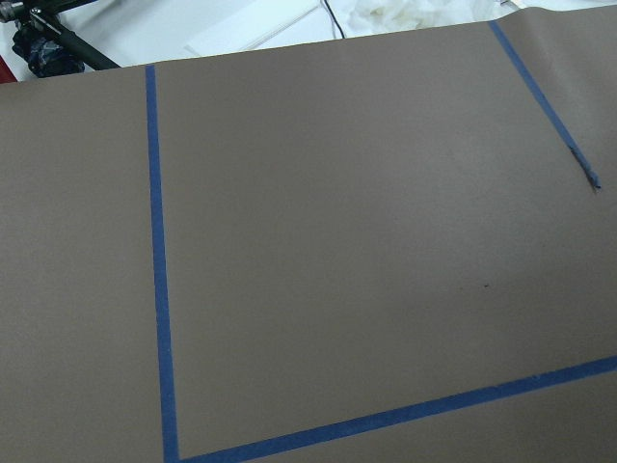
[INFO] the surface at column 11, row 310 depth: 14.0 inches
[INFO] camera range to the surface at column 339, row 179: 16.7 inches
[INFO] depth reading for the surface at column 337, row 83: 19.0 inches
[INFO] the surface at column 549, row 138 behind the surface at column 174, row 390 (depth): 4.9 inches
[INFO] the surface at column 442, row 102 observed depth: 18.6 inches
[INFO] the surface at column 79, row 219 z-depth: 15.6 inches
